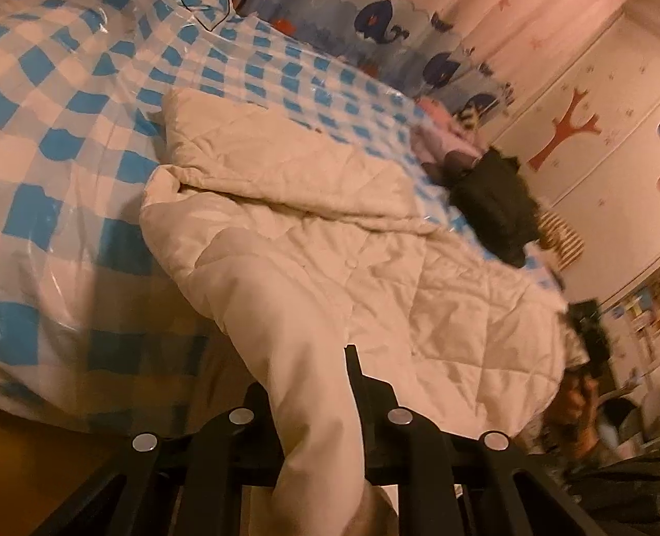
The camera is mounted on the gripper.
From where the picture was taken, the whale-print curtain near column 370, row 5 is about 99.0 cm away.
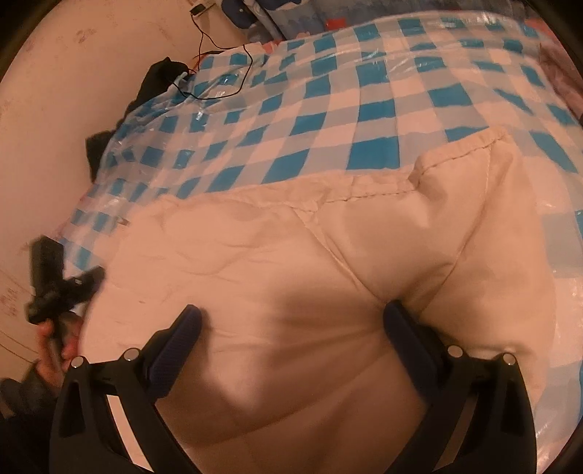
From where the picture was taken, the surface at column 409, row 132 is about 19.9 cm away.
